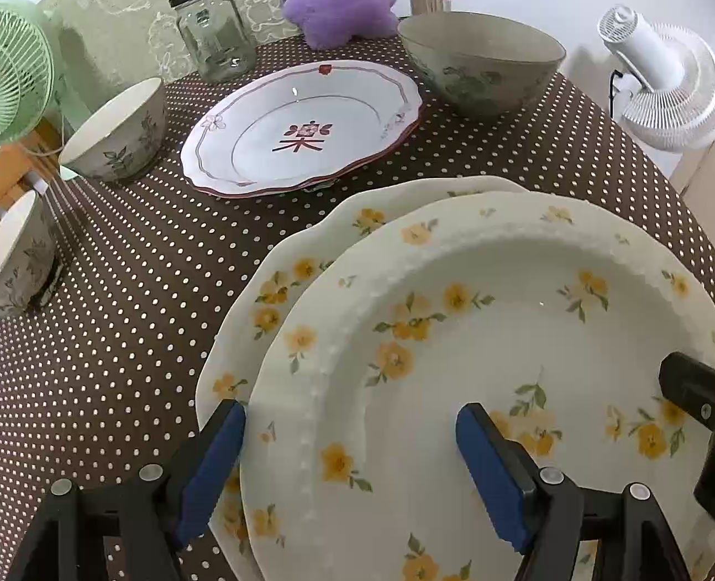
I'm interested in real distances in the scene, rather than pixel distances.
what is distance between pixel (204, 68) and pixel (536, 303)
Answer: 42.5 cm
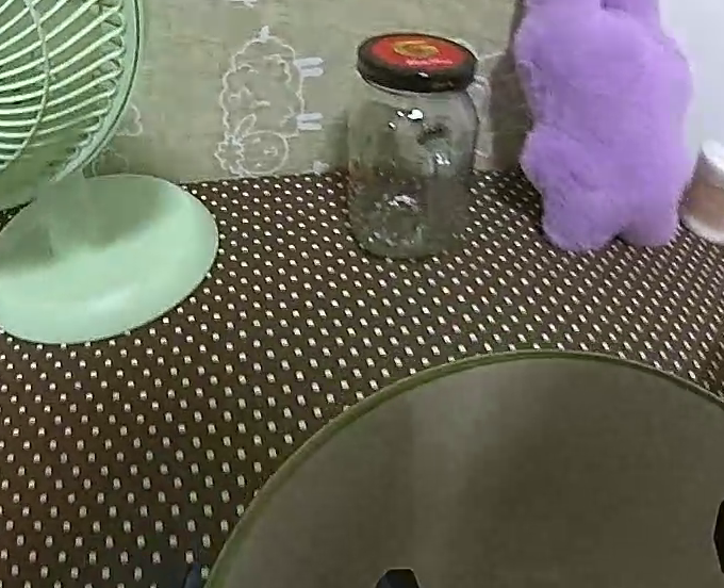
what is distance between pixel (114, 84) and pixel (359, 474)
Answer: 22.6 cm
